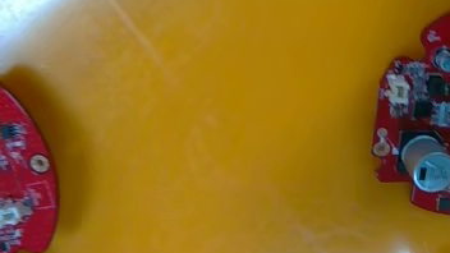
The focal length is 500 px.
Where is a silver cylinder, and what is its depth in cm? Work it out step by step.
Pixel: (427, 162)
Opposite edges: (412, 139), (444, 188)
Size in pixels = sqrt((444 - 412)**2 + (188 - 139)**2) = 59 px
True size ~ 2.1 cm
Distance from the camera = focal length * true size / size in pixels = 500 * 2.1 / 59 = 17.8 cm
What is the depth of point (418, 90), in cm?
18.2
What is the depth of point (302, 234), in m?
0.202
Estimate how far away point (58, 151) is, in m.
0.183
